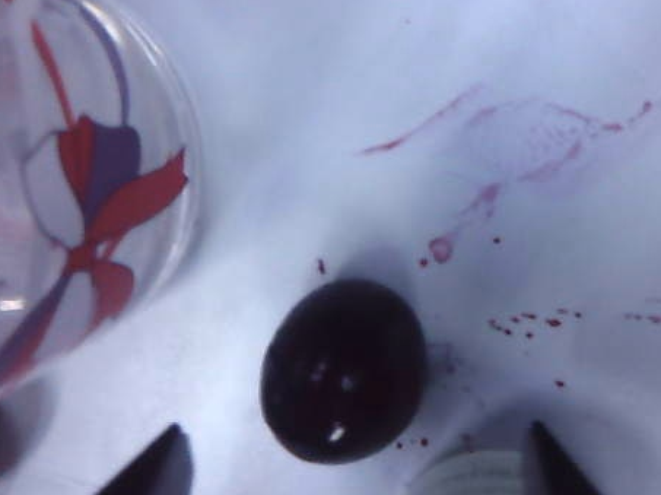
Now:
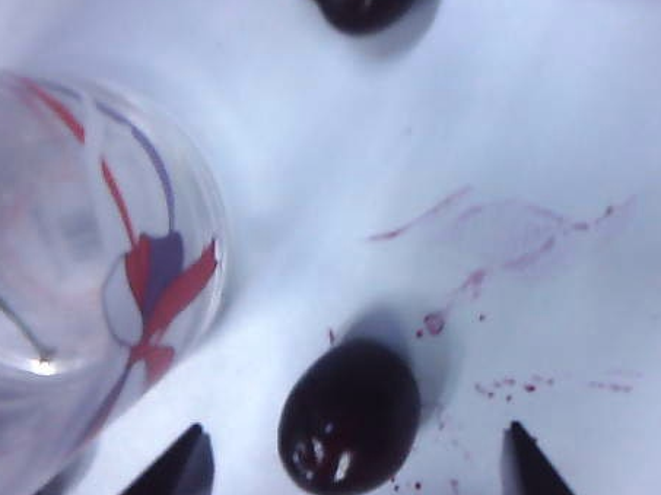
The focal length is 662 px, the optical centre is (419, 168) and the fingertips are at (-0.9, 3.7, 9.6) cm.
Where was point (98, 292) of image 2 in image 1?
[18, 170]
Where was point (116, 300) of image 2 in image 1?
[43, 184]
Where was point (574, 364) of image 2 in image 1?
[606, 294]
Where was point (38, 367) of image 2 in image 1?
out of view
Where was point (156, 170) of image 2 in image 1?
[109, 56]
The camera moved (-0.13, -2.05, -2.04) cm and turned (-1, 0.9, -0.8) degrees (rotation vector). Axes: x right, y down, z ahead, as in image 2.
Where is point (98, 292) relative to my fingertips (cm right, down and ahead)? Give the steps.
Same point in image 1: (18, 170)
Lens distortion: small
With the camera's turn undone = (18, 170) rotated by (1, -0.9, 0.8) degrees = (4, 153)
Disparity in y = 153 - 292 = -139 px
Pixels from centre = 153 - 168 = -15 px
Depth = (focal length * move down - pixels from centre * move ahead) / disparity = (662 * (-2.05) - (-15) * (-2.04)) / (-139) = (-1357.1 - 30.6) / (-139) = -1387.7 / (-139) = 10.0 cm
Right of the camera = (x - centre x) * depth / focal length = (98 - 419) * 10.0 / 662 = -4.8 cm
Down from the camera = (y - centre y) * depth / focal length = (292 - 168) * 10.0 / 662 = 1.9 cm
From the fingertips = (right, down, depth) - fingertips = (-4.8, 1.9, 10.0) - (-0.9, 3.7, 9.6) = (-3.9, -1.8, 0.4) cm
Between the fingers? maybe
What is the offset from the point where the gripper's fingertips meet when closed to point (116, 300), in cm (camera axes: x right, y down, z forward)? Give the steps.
Same point in image 1: (43, 184)
Lens distortion: small
With the camera's turn undone = (43, 184) rotated by (1, -0.9, 0.8) degrees = (29, 167)
Disparity in y = 167 - 300 = -133 px
Pixels from centre = 167 - 168 = -1 px
Depth = (focal length * move down - pixels from centre * move ahead) / disparity = (662 * (-2.05) - (-1) * (-2.04)) / (-133) = (-1357.1 - 2.04) / (-133) = -1359.14 / (-133) = 10.2 cm
Right of the camera = (x - centre x) * depth / focal length = (116 - 419) * 10.2 / 662 = -4.7 cm
Down from the camera = (y - centre y) * depth / focal length = (300 - 168) * 10.2 / 662 = 2.0 cm
From the fingertips = (right, down, depth) - fingertips = (-4.7, 2.0, 10.2) - (-0.9, 3.7, 9.6) = (-3.8, -1.7, 0.6) cm
Between the fingers? maybe
